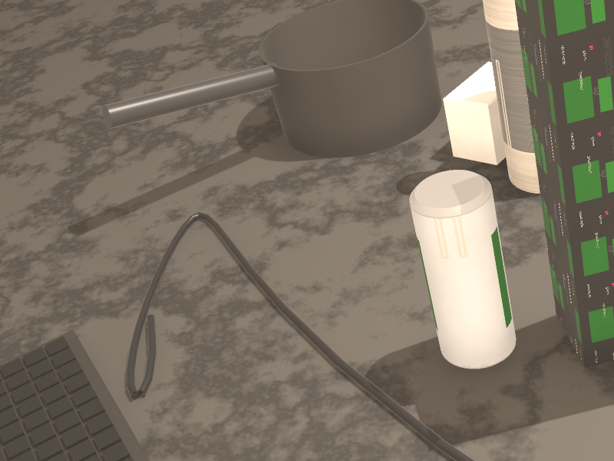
Question: How far into the scene is the pot near x=331, y=97, counting from the camera? Use a full sentence.
Answer: From the lens, the pot near x=331, y=97 is about 97.8 cm away.

Question: What's the depth to the can near x=463, y=267? Use a full sentence.
Answer: Measured from the camera, the can near x=463, y=267 is 67.1 cm away.

Question: which one closer to camera, the spot at x=328, y=355 or the spot at x=583, y=18? Use a full sentence.
Answer: Of the spot at x=328, y=355 and the spot at x=583, y=18, nearest the camera position is the spot at x=583, y=18.

